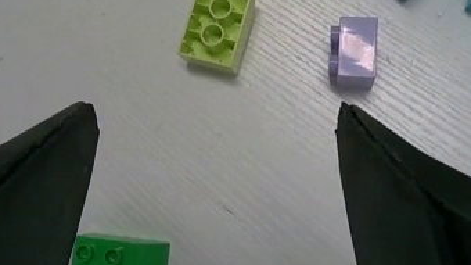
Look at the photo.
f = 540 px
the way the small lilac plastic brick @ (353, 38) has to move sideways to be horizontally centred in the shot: left.
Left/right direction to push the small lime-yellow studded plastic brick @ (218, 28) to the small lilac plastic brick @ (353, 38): right.
